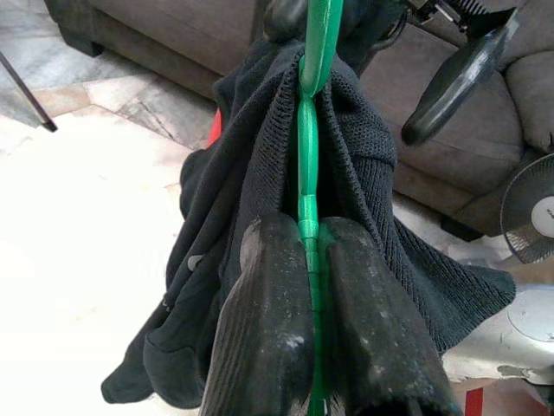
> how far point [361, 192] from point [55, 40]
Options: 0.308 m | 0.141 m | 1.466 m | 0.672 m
1.466 m
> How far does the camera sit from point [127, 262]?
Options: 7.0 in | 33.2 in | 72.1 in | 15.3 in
33.2 in
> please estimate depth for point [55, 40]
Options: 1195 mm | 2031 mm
1195 mm
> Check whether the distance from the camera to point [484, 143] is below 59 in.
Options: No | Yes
Yes
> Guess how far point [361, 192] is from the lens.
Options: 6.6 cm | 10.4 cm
10.4 cm
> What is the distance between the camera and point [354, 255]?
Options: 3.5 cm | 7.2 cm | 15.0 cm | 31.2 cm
7.2 cm
